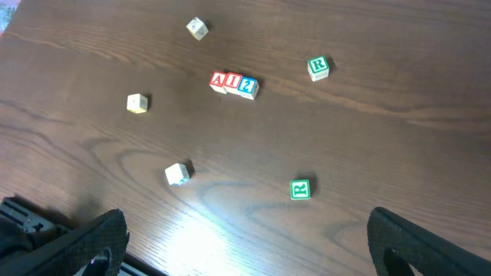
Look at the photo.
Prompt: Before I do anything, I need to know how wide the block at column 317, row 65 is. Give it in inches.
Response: My estimate is 1.4 inches.

